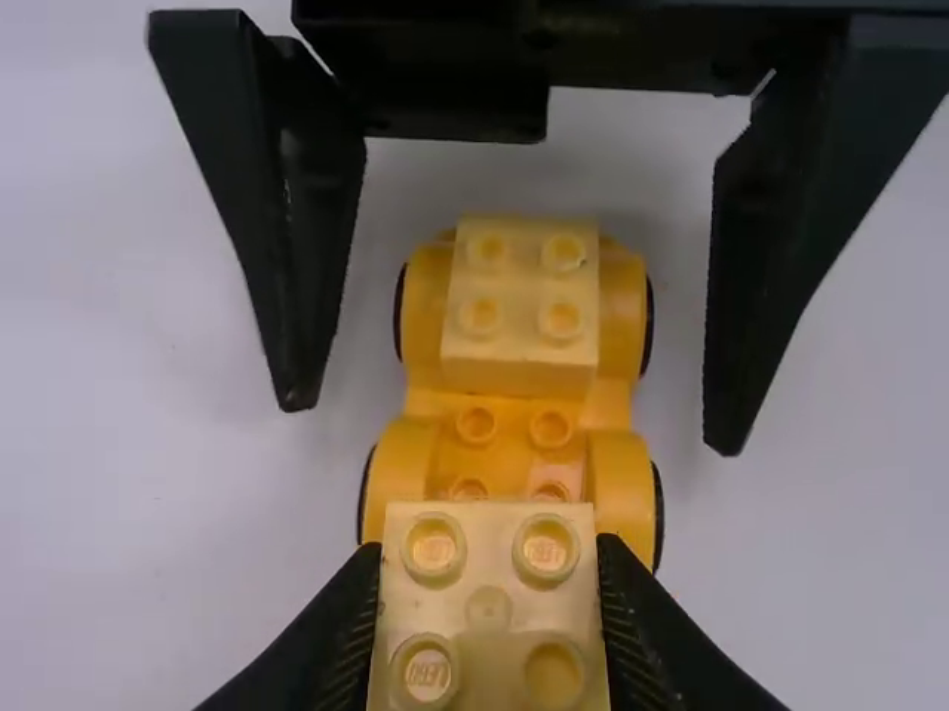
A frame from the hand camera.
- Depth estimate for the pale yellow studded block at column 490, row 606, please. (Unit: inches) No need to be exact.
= 3
